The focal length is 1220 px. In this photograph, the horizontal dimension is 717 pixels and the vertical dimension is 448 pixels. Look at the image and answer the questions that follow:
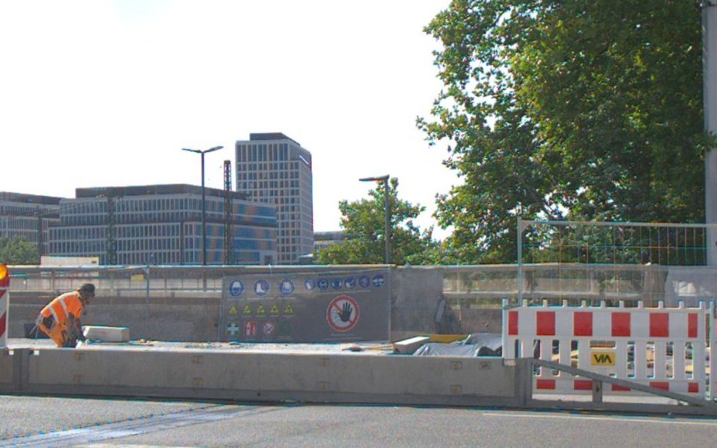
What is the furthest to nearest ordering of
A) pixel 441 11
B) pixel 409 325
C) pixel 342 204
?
pixel 342 204 → pixel 441 11 → pixel 409 325

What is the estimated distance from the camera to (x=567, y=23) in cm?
2337

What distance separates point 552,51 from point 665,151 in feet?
9.16

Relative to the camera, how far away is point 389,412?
12.4 metres

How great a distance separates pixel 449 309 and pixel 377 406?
1011 cm

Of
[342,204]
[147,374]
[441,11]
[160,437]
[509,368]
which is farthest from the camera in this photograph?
[342,204]

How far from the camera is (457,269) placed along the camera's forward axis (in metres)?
23.0

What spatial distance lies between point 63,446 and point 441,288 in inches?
541

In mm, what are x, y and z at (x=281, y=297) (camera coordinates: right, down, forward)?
(-1501, 1367, 23785)

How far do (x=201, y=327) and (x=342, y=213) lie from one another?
141 ft

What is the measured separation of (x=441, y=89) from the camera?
98.4 feet

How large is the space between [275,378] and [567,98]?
11870 millimetres

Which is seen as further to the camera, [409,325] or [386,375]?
[409,325]

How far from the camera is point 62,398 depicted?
45.6 ft

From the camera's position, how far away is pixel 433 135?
28872 millimetres

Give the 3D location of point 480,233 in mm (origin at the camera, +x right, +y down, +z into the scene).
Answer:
(2866, 212, 28679)

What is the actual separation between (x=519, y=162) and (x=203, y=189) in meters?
25.4

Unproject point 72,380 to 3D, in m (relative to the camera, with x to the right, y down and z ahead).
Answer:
(-3.36, 1.76, 14.38)

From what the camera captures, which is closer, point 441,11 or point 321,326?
point 321,326

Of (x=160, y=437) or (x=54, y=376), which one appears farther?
(x=54, y=376)

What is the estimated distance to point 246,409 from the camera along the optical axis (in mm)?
12832

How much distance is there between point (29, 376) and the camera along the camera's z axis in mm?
14570

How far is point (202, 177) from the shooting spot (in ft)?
165
